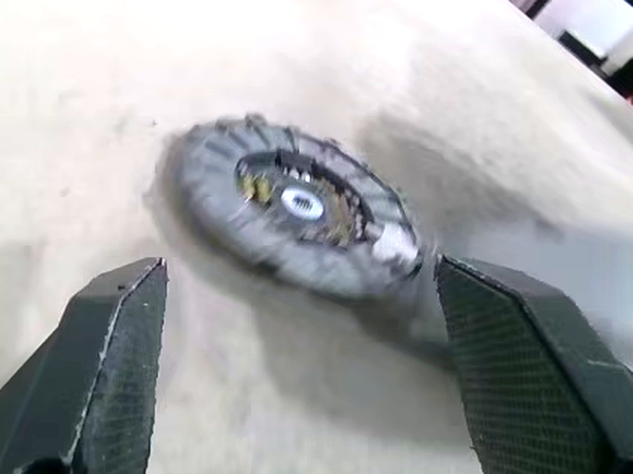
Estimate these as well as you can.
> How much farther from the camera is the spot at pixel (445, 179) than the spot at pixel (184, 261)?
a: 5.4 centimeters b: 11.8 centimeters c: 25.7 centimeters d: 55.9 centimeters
b
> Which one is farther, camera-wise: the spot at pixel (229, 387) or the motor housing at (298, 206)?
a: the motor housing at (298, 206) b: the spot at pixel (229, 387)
a
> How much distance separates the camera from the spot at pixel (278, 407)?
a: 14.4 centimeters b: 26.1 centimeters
a
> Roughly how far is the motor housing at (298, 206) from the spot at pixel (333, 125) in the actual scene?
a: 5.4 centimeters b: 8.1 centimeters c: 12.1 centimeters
b
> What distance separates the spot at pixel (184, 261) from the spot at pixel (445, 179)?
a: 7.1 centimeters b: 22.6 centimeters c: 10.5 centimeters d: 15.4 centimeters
d
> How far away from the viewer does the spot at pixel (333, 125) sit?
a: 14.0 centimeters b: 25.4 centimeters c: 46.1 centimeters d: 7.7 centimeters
b
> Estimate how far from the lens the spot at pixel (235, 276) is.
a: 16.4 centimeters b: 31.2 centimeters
a
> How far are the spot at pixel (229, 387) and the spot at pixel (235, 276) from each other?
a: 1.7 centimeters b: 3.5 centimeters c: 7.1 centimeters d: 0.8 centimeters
b
